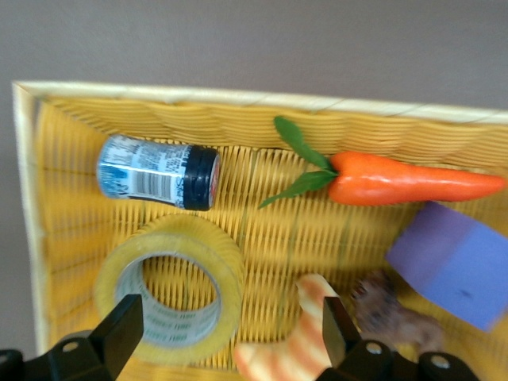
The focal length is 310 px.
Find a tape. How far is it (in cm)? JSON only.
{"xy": [178, 337], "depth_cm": 25.1}
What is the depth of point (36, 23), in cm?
24.4
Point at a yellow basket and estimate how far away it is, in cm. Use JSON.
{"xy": [304, 234], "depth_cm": 26.6}
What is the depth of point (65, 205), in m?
0.231
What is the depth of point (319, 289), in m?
0.254
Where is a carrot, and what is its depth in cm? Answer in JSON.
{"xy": [362, 178], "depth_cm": 22.0}
